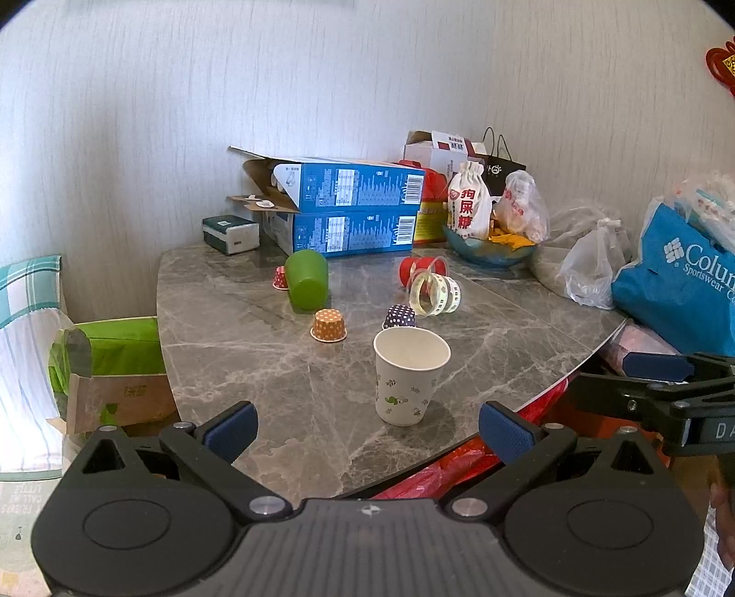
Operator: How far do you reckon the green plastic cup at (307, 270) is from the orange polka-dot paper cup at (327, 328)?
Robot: approx. 11.3 cm
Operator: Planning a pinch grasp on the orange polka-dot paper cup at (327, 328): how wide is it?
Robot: approx. 4.2 cm
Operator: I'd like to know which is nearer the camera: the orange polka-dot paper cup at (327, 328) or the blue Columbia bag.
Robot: the orange polka-dot paper cup
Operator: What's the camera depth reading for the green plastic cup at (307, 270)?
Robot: approx. 50.3 cm
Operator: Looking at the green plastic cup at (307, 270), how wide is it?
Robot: approx. 6.4 cm
